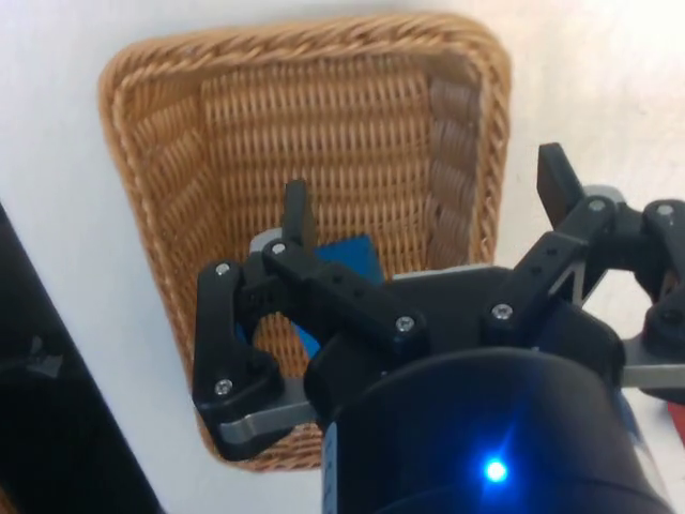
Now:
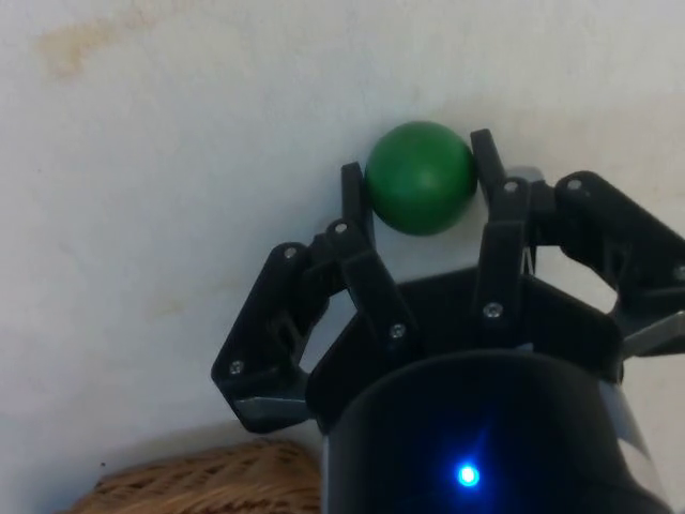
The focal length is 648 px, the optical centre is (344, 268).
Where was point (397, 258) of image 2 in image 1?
out of view
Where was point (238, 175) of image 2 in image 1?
out of view
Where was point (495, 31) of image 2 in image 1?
out of view
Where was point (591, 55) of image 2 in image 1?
out of view
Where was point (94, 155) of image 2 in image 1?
out of view
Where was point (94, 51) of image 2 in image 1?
out of view
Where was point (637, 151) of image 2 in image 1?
out of view
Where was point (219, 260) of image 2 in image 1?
out of view
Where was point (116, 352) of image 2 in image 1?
out of view
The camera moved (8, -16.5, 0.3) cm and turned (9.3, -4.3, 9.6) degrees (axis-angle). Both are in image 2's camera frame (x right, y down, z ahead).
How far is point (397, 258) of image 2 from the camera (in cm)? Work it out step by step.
Same point in image 1: out of view, so can't triangulate
Depth: about 29.6 cm
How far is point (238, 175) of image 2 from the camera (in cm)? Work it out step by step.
Same point in image 1: out of view, so can't triangulate
Depth: about 28.3 cm
